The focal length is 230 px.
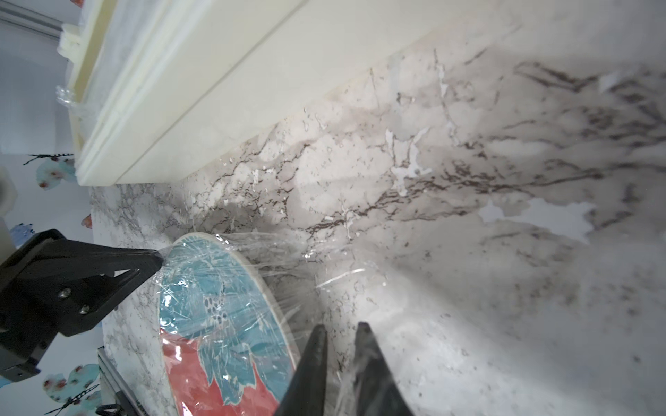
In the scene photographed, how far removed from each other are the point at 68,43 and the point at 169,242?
0.19 meters

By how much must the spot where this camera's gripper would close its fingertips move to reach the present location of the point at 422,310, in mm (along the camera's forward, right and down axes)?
(18, 42, -4)

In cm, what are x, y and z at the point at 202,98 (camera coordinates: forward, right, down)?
(11.4, -6.4, -4.9)

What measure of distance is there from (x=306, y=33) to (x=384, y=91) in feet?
0.15

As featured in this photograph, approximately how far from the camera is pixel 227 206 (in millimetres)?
207

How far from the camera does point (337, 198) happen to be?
13.8 cm

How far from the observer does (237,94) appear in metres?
0.12

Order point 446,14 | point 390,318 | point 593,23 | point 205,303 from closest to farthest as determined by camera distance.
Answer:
point 593,23 < point 446,14 < point 390,318 < point 205,303

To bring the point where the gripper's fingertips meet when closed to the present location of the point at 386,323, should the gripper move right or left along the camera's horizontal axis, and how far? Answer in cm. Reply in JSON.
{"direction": "right", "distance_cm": 2.8}

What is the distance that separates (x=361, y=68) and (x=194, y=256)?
18.8cm

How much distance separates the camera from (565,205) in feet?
0.27

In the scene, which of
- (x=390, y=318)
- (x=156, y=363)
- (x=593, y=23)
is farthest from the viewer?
(x=156, y=363)

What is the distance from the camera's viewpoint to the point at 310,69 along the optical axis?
0.11m

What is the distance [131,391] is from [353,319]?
566 mm

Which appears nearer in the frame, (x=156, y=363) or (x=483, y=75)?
(x=483, y=75)

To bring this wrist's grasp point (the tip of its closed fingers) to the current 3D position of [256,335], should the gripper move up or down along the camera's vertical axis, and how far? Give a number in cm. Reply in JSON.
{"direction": "down", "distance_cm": 4.0}

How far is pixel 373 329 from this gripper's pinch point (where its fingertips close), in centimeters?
4.2

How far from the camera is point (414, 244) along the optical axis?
0.11 metres

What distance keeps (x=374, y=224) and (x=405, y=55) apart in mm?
77

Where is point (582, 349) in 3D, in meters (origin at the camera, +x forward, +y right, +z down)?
(0.082, 0.087, 0.047)

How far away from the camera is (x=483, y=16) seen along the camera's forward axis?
0.300 feet

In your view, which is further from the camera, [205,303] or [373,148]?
[205,303]

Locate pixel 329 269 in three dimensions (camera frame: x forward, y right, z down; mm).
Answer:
(144, -3, 36)

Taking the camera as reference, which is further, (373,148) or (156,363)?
(156,363)

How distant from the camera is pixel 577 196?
80 millimetres

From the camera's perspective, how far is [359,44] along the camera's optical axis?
102mm
